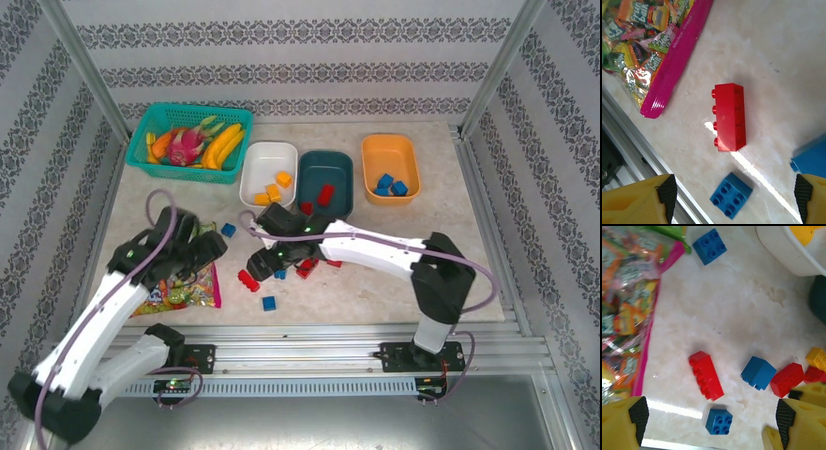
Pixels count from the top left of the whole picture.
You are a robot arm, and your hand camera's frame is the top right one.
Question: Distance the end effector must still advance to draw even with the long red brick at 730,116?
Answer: Approx. 8.3 cm.

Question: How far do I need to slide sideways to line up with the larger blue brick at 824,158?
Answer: 7.0 cm right.

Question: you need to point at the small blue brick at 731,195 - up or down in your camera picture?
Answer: I'd say down.

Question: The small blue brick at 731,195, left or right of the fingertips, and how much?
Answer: I'd say 0.4 cm left.

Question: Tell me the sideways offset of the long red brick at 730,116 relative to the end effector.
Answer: Estimate: 0.5 cm left.

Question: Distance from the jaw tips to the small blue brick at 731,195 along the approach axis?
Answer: 6.2 cm more.

